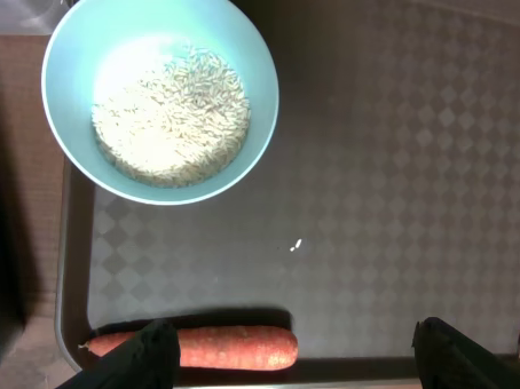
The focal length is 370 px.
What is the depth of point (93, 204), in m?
0.233
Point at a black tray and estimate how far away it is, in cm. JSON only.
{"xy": [401, 177], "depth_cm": 27.9}
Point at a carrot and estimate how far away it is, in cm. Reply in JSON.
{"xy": [249, 348], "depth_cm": 23.5}
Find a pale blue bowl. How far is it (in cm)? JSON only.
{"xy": [113, 33], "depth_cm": 21.2}
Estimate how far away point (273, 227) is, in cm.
25.9
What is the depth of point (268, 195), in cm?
25.7
